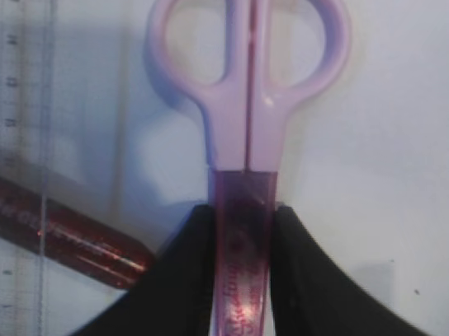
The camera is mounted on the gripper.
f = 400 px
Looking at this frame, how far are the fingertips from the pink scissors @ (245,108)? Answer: The pink scissors @ (245,108) is 4 centimetres away.
